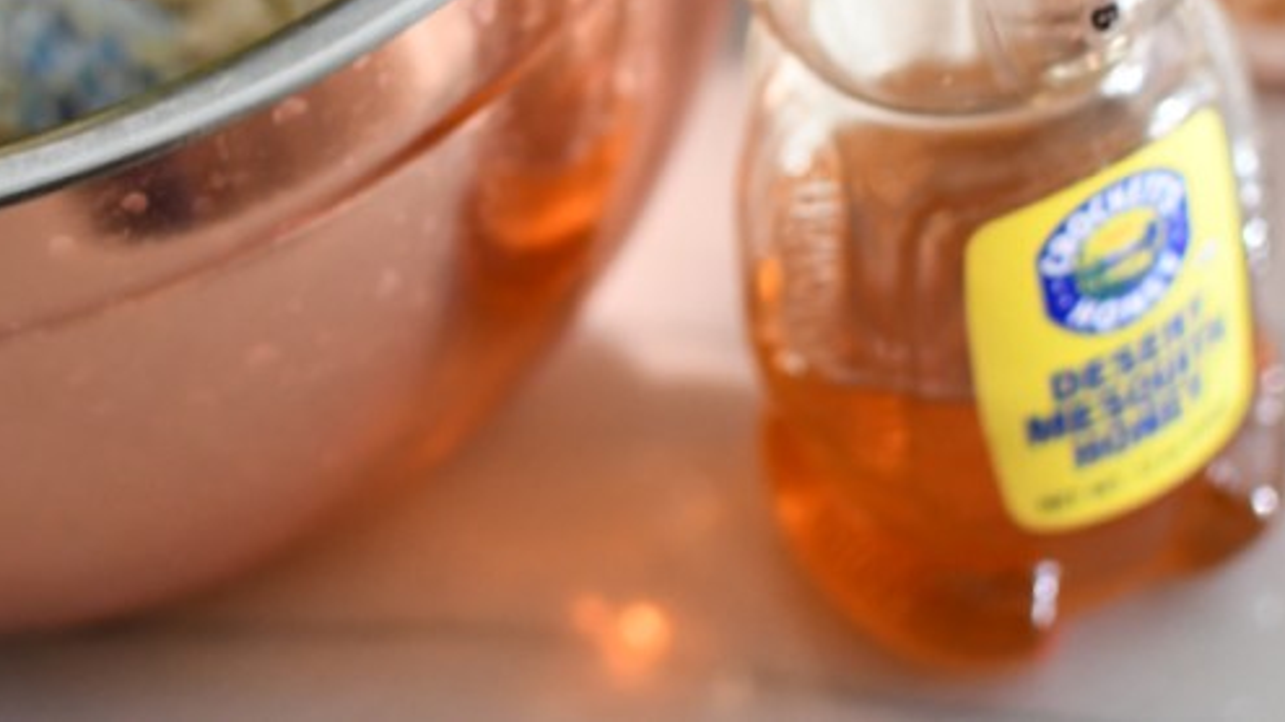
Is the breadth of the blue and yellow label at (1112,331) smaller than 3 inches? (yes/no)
yes
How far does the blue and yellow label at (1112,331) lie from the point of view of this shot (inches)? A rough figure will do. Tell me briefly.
Somewhere near 19 inches.
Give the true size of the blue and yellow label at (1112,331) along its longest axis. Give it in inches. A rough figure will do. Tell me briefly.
Approximately 2 inches.
